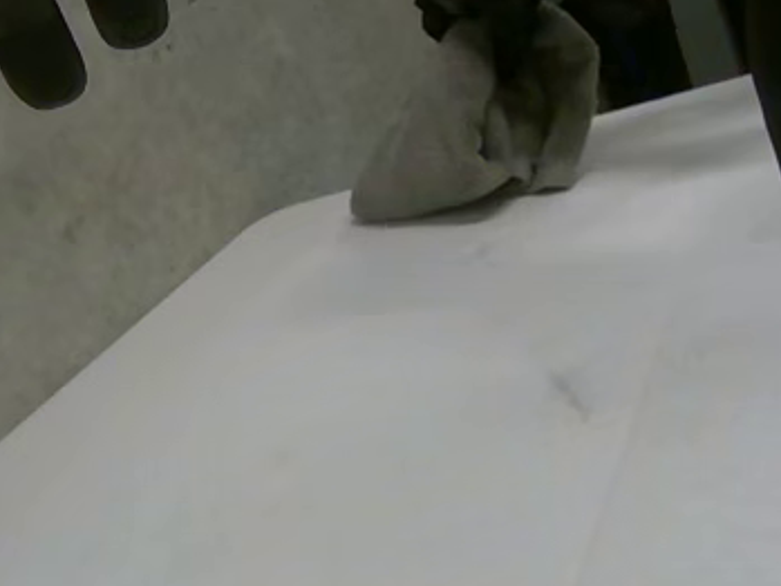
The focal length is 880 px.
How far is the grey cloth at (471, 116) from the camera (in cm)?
65.2
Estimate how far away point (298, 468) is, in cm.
45.3
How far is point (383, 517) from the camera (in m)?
0.39
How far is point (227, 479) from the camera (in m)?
0.47
